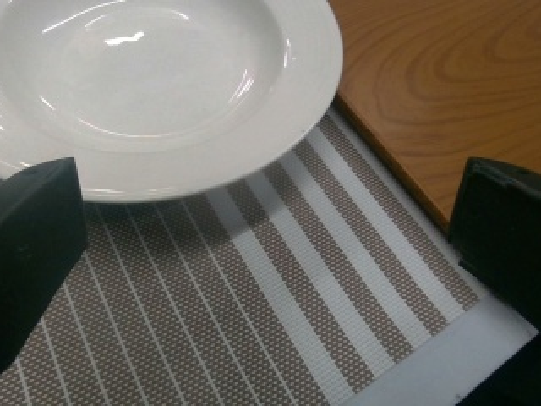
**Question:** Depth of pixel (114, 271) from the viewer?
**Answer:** Roughly 15.9 cm.

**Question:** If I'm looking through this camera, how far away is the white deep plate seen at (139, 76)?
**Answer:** Roughly 20.6 cm.

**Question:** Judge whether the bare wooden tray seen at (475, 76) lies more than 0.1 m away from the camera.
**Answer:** Yep.

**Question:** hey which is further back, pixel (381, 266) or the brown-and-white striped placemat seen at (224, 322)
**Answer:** Pixel (381, 266).

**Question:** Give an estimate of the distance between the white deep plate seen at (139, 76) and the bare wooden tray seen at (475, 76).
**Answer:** Roughly 21.6 cm.

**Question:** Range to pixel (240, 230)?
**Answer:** Roughly 17.9 cm.

